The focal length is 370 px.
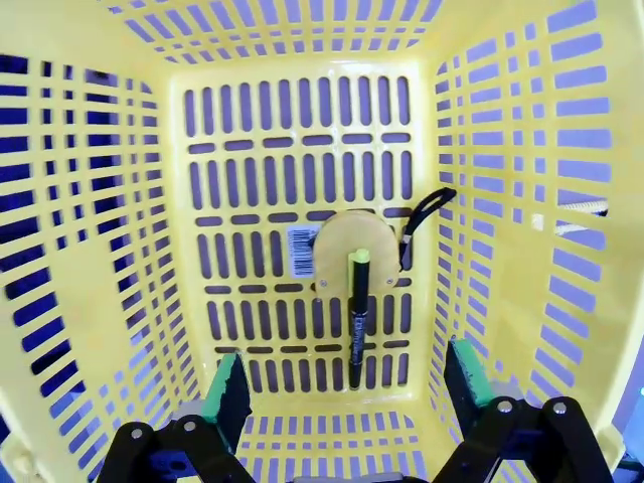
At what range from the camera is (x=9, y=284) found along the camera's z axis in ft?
0.36

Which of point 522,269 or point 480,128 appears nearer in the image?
point 522,269

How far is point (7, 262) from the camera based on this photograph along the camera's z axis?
111 mm

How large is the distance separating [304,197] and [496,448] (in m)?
0.21

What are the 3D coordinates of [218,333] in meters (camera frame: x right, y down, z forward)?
(-0.082, 0.072, 0.281)

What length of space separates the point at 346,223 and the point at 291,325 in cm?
9.5

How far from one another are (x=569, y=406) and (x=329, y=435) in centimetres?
22.3

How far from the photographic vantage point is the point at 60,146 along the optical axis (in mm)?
137

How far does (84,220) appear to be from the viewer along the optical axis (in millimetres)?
157

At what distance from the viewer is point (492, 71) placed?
0.513ft

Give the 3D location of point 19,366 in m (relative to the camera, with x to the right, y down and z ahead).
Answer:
(-0.125, 0.051, 0.108)

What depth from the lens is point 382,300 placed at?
275mm

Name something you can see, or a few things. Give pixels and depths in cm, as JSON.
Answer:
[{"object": "barcode label", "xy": [303, 251], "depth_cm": 26.3}, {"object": "slim black pen", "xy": [357, 322], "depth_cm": 24.7}, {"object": "round yellow tape measure", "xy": [352, 253], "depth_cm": 23.3}]

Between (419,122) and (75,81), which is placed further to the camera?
(419,122)

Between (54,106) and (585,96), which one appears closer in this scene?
(585,96)

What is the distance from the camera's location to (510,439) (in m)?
0.08

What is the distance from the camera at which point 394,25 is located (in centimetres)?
17.8

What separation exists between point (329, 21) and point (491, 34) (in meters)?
0.09
